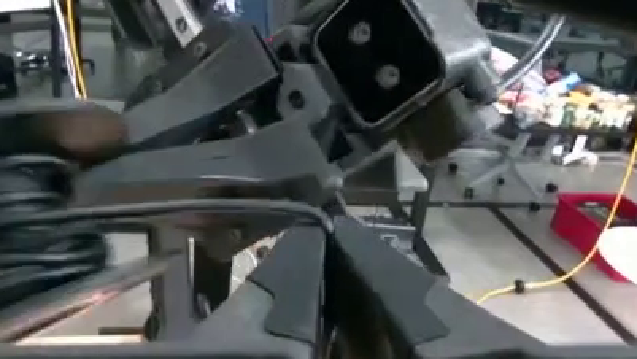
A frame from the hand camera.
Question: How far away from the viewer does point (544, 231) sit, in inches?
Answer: 118.7

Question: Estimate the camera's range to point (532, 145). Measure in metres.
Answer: 3.317

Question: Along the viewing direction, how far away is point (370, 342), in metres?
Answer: 0.076

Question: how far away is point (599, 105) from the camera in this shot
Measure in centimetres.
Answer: 224.8

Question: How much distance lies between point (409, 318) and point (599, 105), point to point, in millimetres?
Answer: 2502

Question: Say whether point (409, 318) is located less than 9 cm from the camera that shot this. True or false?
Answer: true

